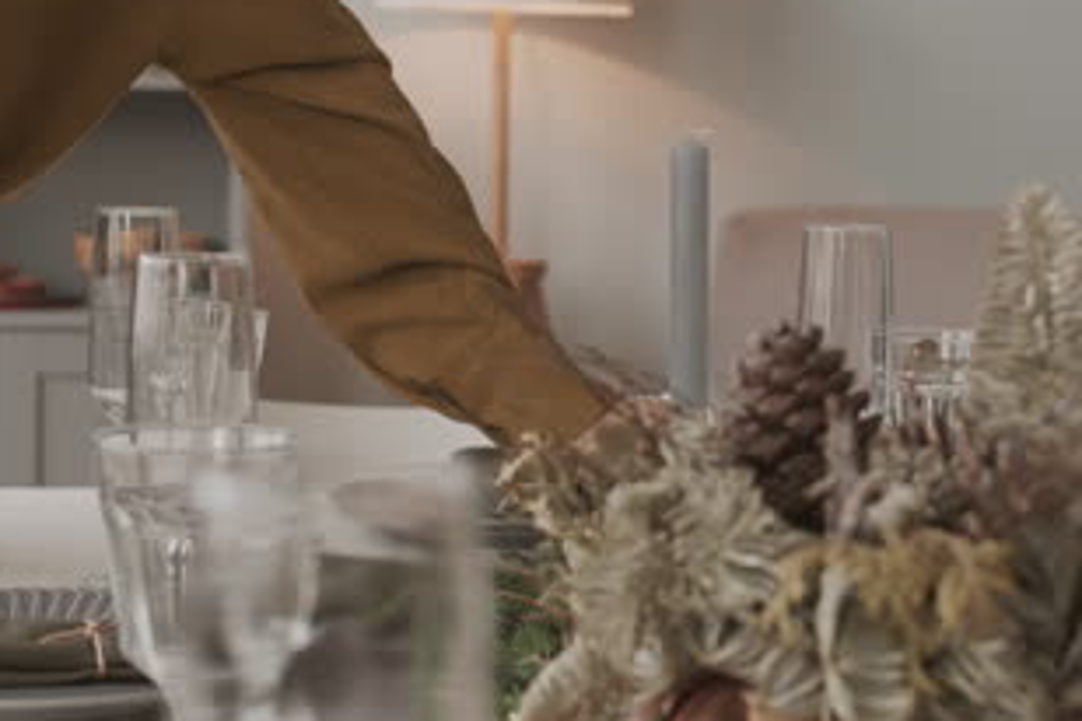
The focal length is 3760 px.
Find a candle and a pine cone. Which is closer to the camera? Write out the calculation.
Candle: pixel (691, 271), depth ≈ 220.7 cm
Pine cone: pixel (789, 418), depth ≈ 179.1 cm
Depths: 179.1 < 220.7
Closer: pine cone
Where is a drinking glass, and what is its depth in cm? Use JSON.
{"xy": [120, 292], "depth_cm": 298.6}
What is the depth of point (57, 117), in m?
3.385
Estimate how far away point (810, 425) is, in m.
1.790
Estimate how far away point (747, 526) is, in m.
1.738
